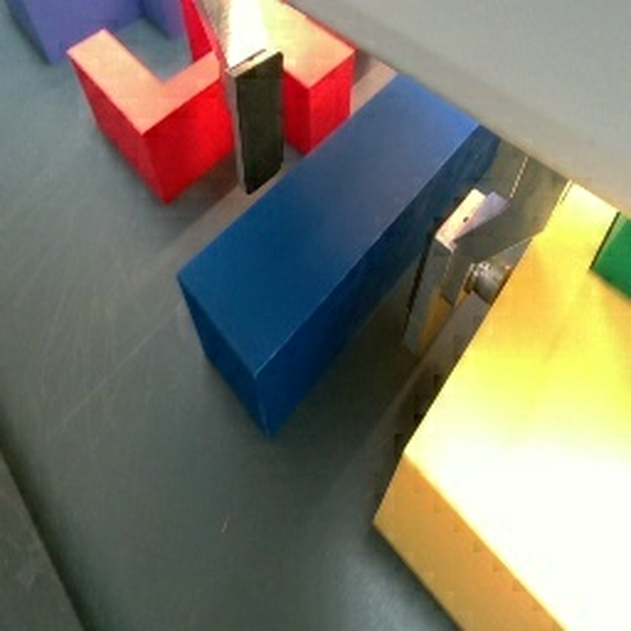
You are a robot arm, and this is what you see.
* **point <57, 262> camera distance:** 16.6 centimeters
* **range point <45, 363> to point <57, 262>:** 3.8 centimeters
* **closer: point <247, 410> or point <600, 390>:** point <600, 390>
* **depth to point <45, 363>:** 14.6 centimeters
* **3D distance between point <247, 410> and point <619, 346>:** 10.4 centimeters
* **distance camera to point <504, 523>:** 7.0 centimeters
